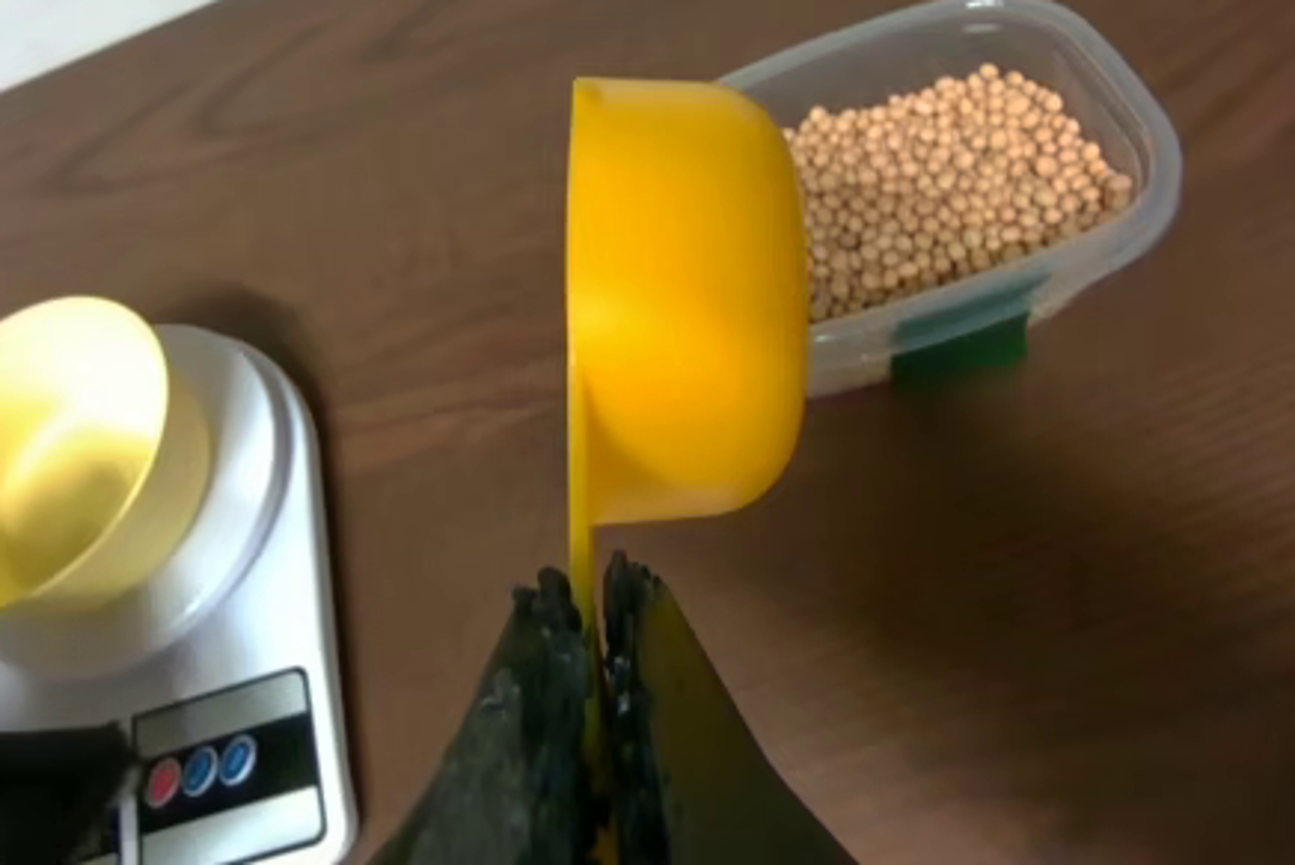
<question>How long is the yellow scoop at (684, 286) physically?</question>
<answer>1.9 inches</answer>
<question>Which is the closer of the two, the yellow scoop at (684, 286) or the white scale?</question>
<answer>The yellow scoop</answer>
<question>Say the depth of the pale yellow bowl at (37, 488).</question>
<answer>14.5 inches</answer>
